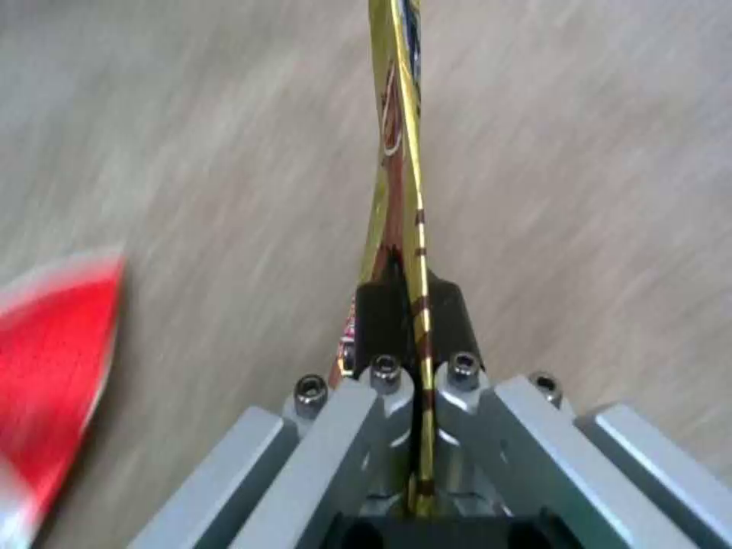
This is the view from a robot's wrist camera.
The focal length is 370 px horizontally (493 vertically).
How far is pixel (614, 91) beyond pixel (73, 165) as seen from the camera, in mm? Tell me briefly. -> Around 32 millimetres, I think.
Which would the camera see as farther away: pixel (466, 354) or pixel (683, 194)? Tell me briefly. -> pixel (683, 194)
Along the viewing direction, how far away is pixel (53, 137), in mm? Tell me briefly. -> Maybe 214 millimetres.
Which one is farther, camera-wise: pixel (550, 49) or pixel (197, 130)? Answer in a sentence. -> I think pixel (550, 49).
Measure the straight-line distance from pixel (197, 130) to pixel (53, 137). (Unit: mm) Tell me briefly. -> About 82 millimetres apart.
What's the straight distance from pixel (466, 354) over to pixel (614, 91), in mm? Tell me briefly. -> Around 219 millimetres, point to point.
